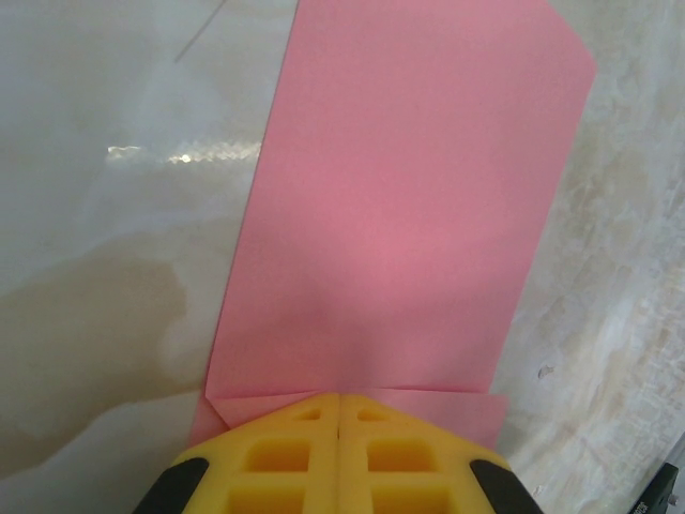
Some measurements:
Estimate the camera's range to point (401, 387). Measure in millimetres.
approx. 108 mm
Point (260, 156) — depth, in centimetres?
approx. 7 cm
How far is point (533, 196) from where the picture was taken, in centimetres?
approx. 13 cm
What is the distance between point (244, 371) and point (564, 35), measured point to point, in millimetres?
approx. 120 mm
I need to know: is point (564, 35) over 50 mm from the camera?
yep
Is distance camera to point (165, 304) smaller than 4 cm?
nope
